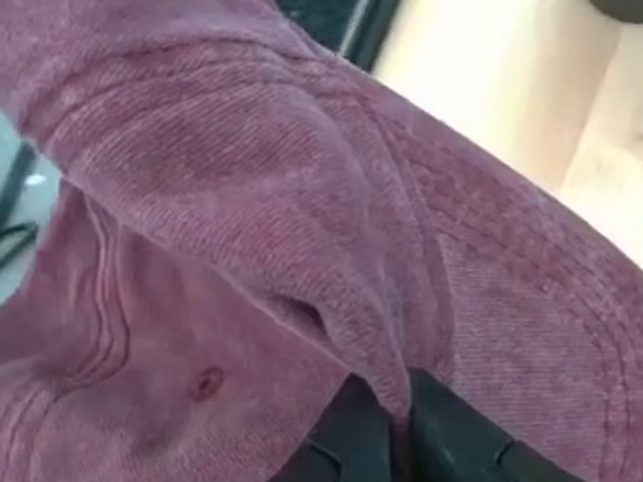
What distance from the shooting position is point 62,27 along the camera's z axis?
0.417 feet

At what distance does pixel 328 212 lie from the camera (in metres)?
0.11

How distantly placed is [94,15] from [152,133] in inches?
1.19

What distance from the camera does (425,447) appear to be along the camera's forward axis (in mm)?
77

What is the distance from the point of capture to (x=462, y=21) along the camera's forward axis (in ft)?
1.50

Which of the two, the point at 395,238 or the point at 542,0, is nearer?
the point at 395,238

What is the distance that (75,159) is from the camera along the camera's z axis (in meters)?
0.12

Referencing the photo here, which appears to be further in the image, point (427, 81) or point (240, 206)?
point (427, 81)

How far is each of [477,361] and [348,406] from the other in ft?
0.20

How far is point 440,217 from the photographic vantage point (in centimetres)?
14.3

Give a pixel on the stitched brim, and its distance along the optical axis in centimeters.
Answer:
(563, 318), 13.9 centimeters

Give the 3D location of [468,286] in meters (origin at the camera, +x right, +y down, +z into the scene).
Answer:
(0.034, 0.011, 0.141)

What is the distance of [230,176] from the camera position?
11.8cm

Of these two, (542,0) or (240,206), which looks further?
(542,0)

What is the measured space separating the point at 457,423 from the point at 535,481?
0.02 m

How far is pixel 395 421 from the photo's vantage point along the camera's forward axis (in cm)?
8.7

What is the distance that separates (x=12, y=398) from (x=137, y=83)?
0.09 metres

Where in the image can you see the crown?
(124, 406)

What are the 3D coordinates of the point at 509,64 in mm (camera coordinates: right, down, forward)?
(134, -125, 438)
